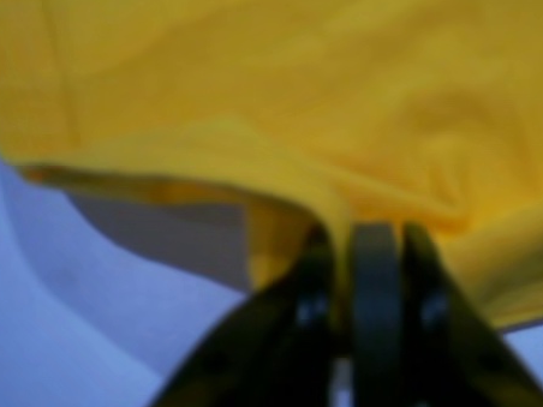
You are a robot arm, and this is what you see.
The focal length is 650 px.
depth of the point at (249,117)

about 18.3 centimetres

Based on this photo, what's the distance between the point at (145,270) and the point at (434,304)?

about 9.2 centimetres

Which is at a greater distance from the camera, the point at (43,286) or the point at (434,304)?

the point at (43,286)

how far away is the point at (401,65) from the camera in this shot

about 18.0 centimetres

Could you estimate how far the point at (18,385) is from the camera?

about 16.6 centimetres

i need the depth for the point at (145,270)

about 16.9 centimetres

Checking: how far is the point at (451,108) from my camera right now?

about 17.4 centimetres

